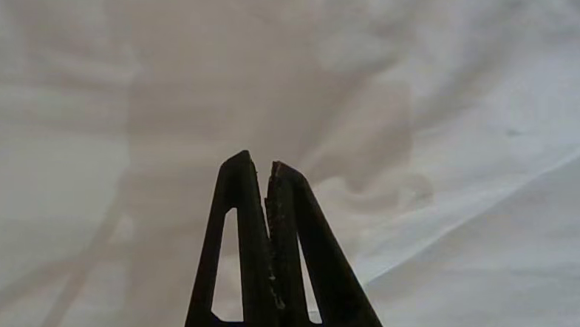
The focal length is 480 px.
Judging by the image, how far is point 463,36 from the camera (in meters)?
0.203

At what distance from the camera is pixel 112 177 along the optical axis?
205mm

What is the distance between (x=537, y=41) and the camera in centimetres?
20.3

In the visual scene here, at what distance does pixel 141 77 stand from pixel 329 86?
8.0 centimetres

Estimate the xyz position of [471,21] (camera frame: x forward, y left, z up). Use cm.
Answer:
(20.3, -7.1, 5.6)

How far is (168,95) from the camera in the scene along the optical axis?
20.3 cm

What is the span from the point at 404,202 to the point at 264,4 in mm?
101

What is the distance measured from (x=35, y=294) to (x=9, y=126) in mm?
81

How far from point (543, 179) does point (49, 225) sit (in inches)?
8.47

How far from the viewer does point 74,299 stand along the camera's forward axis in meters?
0.209

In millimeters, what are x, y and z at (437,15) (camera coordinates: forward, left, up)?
(202, -57, 58)

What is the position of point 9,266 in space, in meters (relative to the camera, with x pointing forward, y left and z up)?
(0.212, 0.136, -0.050)

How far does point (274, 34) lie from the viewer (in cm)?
20.1

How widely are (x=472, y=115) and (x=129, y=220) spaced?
0.497 feet

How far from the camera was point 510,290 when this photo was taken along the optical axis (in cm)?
20.6

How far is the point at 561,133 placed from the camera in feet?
0.674

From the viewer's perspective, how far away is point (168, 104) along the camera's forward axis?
0.667 feet

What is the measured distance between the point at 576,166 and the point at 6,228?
0.252m
